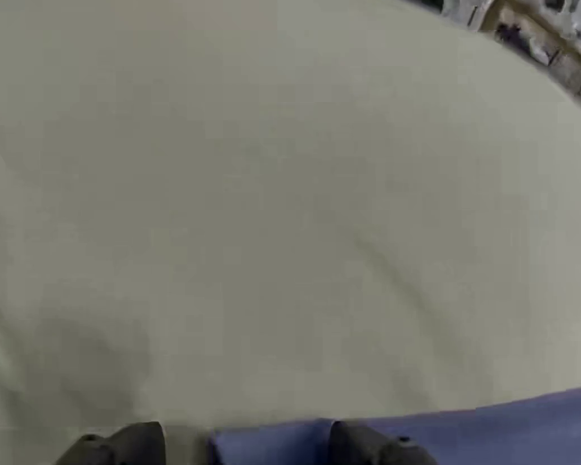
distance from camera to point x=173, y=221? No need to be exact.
18 centimetres.
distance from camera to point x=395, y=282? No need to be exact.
21 centimetres.
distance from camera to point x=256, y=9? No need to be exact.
31 centimetres.
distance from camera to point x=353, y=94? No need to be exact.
26 centimetres.
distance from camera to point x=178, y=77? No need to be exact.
22 centimetres.
